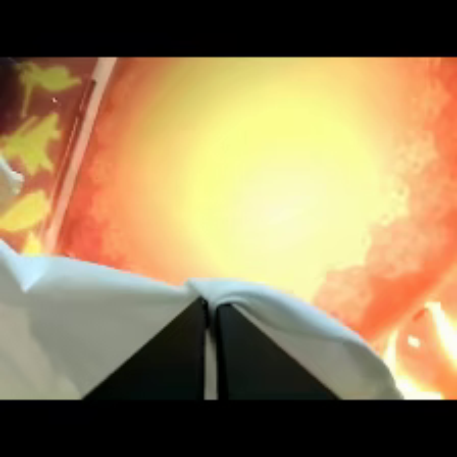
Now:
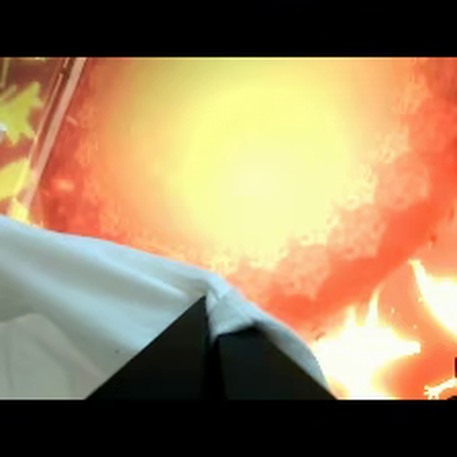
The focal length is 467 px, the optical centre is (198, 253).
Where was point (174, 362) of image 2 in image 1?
on the gripper
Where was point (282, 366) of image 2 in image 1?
on the gripper
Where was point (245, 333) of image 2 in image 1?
on the gripper
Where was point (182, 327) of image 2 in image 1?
on the gripper
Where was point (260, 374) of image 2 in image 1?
on the gripper
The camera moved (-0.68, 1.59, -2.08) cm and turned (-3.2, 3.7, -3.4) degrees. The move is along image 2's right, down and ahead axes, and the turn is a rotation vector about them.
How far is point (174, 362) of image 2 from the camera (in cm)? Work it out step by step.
Match in image 1: it moves with the camera, so can't triangulate
Estimated depth ≈ 11.4 cm
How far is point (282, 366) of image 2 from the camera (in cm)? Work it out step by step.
Match in image 1: it moves with the camera, so can't triangulate
Estimated depth ≈ 11.3 cm
